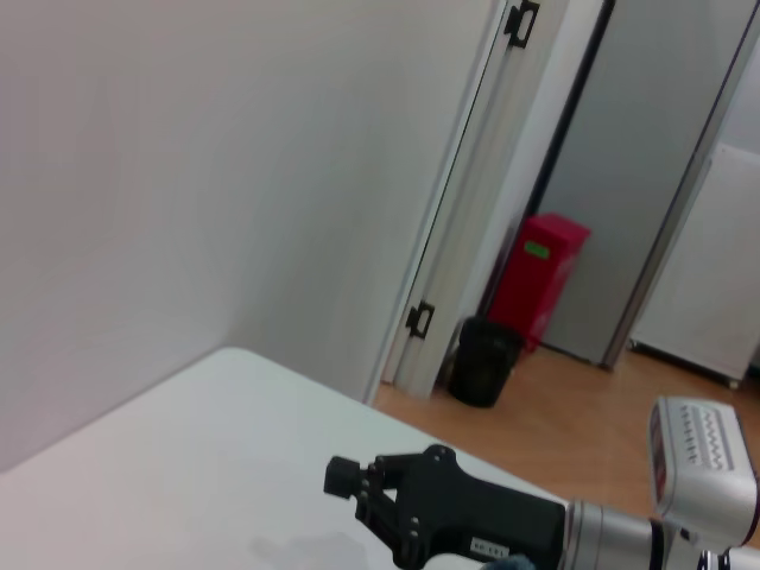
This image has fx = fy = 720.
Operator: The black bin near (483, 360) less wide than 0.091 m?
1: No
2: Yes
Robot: 1
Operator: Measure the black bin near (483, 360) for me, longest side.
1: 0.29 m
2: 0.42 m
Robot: 1
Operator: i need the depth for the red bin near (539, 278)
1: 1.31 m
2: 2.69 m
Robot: 2
